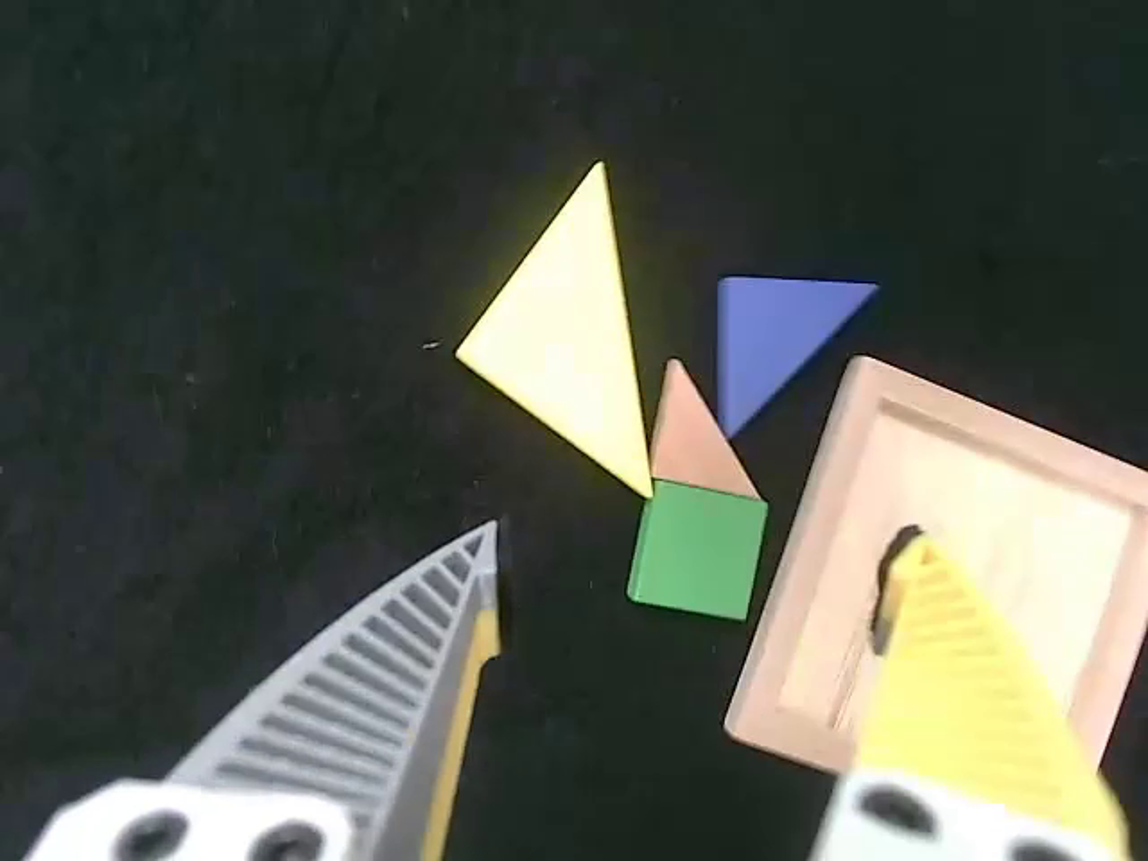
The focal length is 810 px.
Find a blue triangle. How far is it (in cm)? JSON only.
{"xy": [772, 330], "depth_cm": 23.7}
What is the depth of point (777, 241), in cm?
24.3
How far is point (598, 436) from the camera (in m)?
0.23
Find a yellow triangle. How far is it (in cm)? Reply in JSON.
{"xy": [565, 330], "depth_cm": 23.4}
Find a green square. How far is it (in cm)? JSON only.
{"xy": [698, 547], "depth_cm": 23.3}
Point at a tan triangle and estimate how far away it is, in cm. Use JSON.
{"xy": [691, 440], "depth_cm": 23.7}
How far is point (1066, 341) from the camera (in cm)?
25.8
